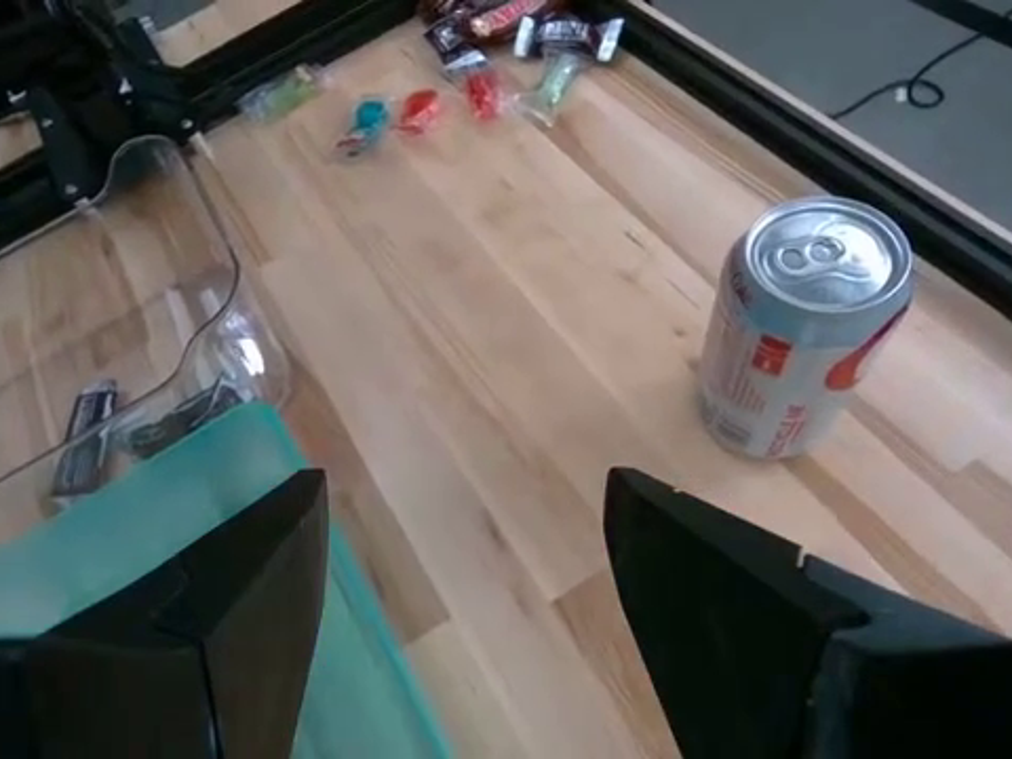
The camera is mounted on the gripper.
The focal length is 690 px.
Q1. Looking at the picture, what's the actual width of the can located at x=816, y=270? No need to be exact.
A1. ~6 cm

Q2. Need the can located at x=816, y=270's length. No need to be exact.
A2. ~13 cm

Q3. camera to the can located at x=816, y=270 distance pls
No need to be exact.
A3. ~25 cm

